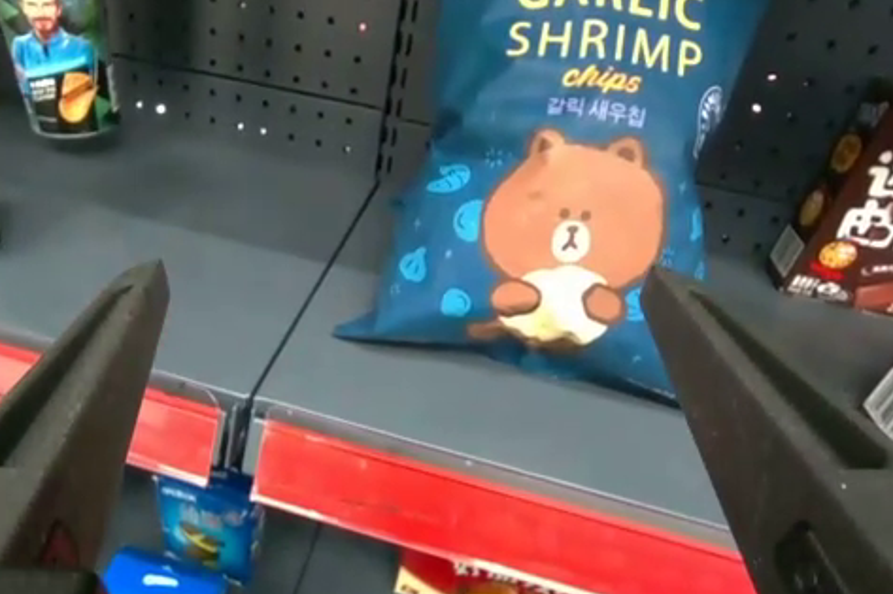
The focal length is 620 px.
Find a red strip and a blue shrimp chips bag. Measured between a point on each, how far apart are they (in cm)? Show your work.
Red strip: pixel (433, 510), depth ≈ 28.5 cm
Blue shrimp chips bag: pixel (591, 48), depth ≈ 27.8 cm
Gap in the image plane ≈ 22.1 cm
Depth gap = 28.5 − 27.8 = 0.7 cm
Straight-line distance = √(gap in the image plane² + depth gap²) = √(22.1² + 0.7²) = 22.1 cm
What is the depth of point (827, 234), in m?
0.421
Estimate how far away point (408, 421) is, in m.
0.297
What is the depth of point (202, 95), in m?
0.515
